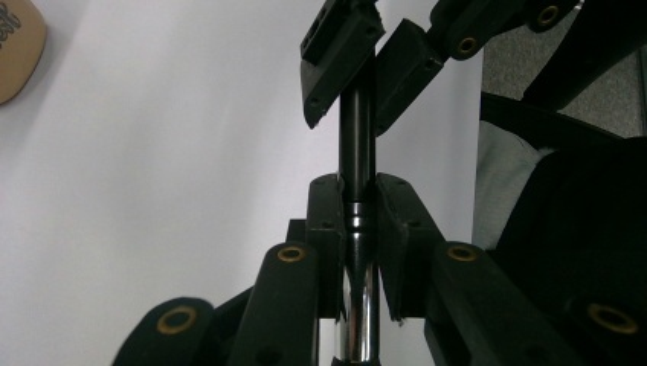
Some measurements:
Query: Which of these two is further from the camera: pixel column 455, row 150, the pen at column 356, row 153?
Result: Pixel column 455, row 150.
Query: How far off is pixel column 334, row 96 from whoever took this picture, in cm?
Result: 10.4 cm.
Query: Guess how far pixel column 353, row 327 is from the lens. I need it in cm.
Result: 8.8 cm.
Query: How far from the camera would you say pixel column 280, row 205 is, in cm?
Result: 20.5 cm.
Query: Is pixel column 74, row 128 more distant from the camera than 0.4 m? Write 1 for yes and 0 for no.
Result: 0
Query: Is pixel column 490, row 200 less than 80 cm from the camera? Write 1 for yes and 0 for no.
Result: 1
